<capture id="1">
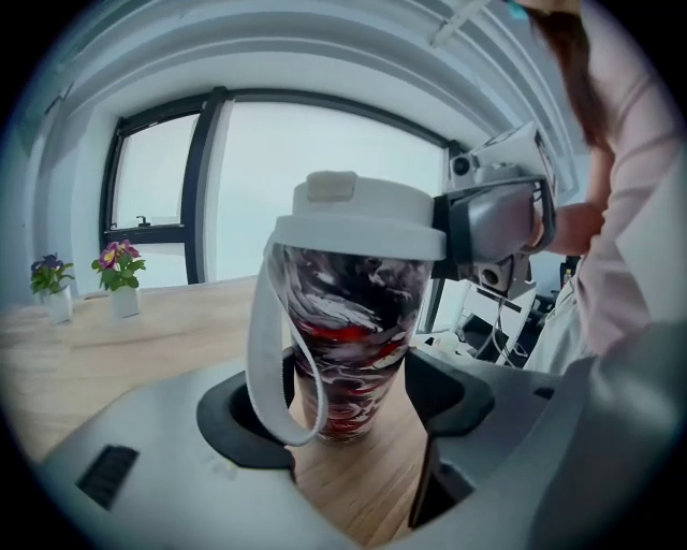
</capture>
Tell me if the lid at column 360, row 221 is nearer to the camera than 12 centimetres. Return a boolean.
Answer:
true
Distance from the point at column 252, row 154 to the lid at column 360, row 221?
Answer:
A string stretched from the lid at column 360, row 221 to the point at column 252, row 154 would measure 107.8 centimetres.
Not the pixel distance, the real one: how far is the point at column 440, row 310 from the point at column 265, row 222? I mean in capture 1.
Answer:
Going straight from the point at column 440, row 310 to the point at column 265, row 222 covers 153.5 centimetres.
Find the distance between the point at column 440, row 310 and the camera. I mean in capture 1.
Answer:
The image puts the point at column 440, row 310 at a depth of 133.4 centimetres.
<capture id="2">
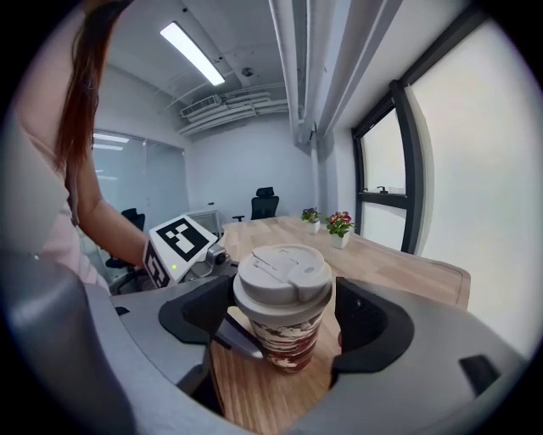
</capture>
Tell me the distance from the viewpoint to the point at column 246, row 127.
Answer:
The point at column 246, row 127 has a depth from the camera of 258.6 centimetres.
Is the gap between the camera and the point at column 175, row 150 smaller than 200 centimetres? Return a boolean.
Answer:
false
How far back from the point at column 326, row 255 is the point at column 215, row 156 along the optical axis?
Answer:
The difference in camera distance, the point at column 215, row 156 minus the point at column 326, row 255, is 233.1 centimetres.
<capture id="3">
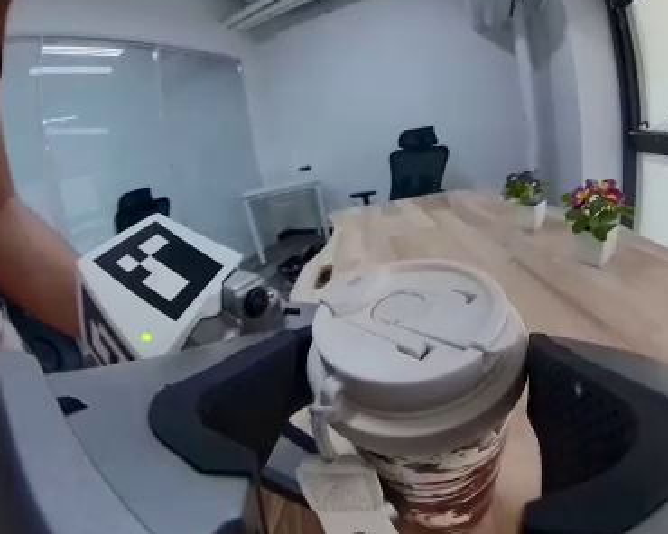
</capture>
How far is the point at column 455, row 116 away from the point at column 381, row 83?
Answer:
A straight line from the point at column 455, row 116 to the point at column 381, row 83 would be 84.3 centimetres long.
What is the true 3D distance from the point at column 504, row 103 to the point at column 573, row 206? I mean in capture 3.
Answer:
The straight-line distance between the point at column 504, row 103 and the point at column 573, row 206 is 229.4 centimetres.
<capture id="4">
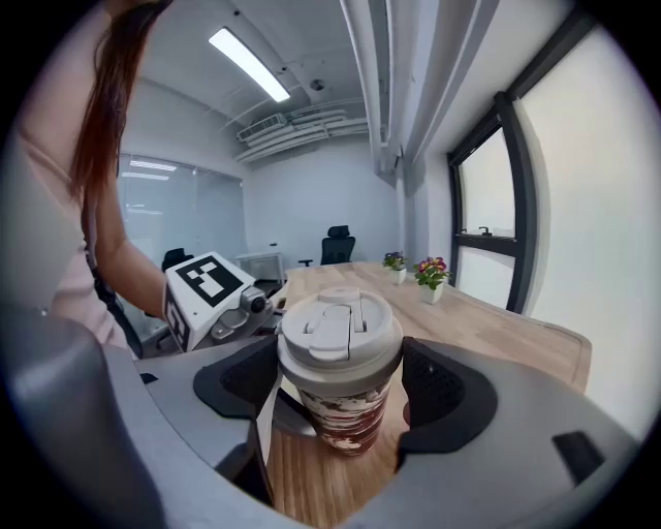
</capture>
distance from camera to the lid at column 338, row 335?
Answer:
From where the picture was taken, the lid at column 338, row 335 is about 7.8 centimetres away.
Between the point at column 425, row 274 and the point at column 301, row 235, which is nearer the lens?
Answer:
Of the point at column 301, row 235 and the point at column 425, row 274, the one in front from the camera's view is the point at column 425, row 274.
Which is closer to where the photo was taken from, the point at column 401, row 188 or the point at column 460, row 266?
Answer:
Looking at the point at column 401, row 188 and the point at column 460, row 266, what sits nearer the lens is the point at column 460, row 266.
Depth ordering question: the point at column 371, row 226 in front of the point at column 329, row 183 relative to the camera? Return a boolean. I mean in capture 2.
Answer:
true
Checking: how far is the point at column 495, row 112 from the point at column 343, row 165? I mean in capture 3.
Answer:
The Euclidean distance from the point at column 495, row 112 to the point at column 343, row 165 measures 170.4 centimetres.
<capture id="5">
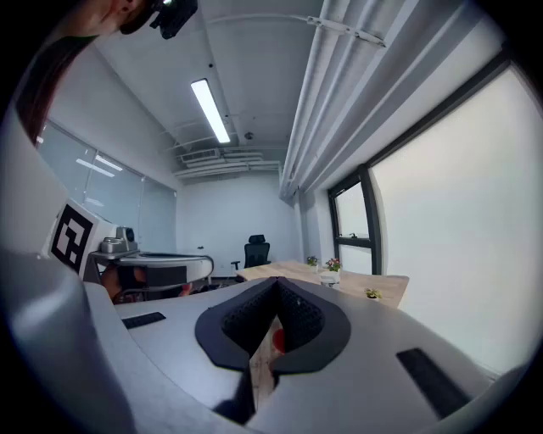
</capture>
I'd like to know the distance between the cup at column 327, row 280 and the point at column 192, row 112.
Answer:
The point at column 192, row 112 lies at a distance from the cup at column 327, row 280 of about 318.0 centimetres.
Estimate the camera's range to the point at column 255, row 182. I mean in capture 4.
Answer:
The camera is separated from the point at column 255, row 182 by 301.1 centimetres.
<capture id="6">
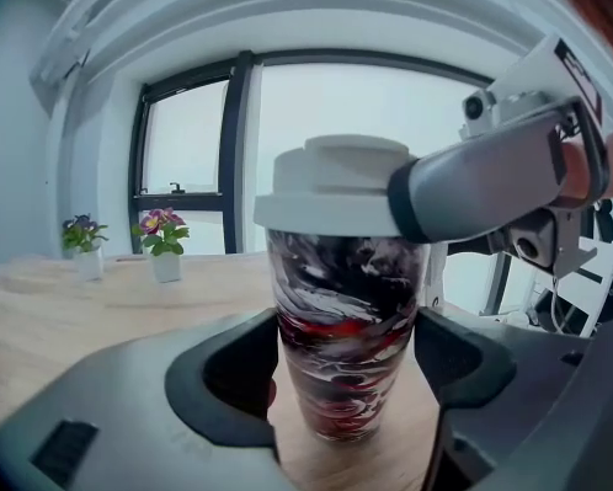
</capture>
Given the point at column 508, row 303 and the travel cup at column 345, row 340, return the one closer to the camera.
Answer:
For the point at column 508, row 303 versus the travel cup at column 345, row 340, closer to the camera is the travel cup at column 345, row 340.
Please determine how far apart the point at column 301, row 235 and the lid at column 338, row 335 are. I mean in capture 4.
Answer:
The real-world distance between the point at column 301, row 235 and the lid at column 338, row 335 is approximately 302.1 centimetres.
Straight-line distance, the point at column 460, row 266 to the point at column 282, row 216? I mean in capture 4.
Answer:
A straight line from the point at column 460, row 266 to the point at column 282, row 216 would be 303.9 centimetres long.
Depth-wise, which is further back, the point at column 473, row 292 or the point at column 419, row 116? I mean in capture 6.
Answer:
Ranking the point at column 473, row 292 and the point at column 419, row 116 by depth, the farther comes out as the point at column 473, row 292.
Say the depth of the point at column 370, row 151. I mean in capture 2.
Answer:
The point at column 370, row 151 is at a depth of 117.3 centimetres.
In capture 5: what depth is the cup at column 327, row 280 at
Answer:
The distance from the camera to the cup at column 327, row 280 comes out to 49.5 centimetres.
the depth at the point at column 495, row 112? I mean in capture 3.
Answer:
The distance from the camera to the point at column 495, row 112 is 190.2 centimetres.
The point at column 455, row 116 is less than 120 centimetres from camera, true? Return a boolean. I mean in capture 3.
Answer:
false
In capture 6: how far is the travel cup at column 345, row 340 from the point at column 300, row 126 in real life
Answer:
The actual distance between the point at column 300, row 126 and the travel cup at column 345, row 340 is close to 107.4 centimetres.
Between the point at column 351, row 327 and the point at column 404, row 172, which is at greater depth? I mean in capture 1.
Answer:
Between the point at column 351, row 327 and the point at column 404, row 172, the more distant from the lens is the point at column 404, row 172.
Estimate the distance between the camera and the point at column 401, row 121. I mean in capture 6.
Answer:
The point at column 401, row 121 has a depth from the camera of 78.4 centimetres.
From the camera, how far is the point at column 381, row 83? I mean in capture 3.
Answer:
From where the picture was taken, the point at column 381, row 83 is about 230.5 centimetres away.
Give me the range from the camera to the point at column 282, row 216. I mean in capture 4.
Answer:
The point at column 282, row 216 lies at roughly 298.5 centimetres from the camera.
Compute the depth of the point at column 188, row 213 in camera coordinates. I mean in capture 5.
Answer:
From where the picture was taken, the point at column 188, row 213 is about 303.1 centimetres away.
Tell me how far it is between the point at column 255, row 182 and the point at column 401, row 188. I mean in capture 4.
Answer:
The Euclidean distance from the point at column 255, row 182 to the point at column 401, row 188 measures 299.8 centimetres.
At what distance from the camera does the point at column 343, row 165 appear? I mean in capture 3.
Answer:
The camera sees the point at column 343, row 165 at a depth of 290.7 centimetres.
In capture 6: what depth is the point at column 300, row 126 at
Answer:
As far as I can tell, the point at column 300, row 126 is 90.0 centimetres from the camera.
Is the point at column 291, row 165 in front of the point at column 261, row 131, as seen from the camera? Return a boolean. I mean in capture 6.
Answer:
true
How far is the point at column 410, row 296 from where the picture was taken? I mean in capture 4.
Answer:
Along the camera's viewing axis, the point at column 410, row 296 is 55.2 centimetres out.
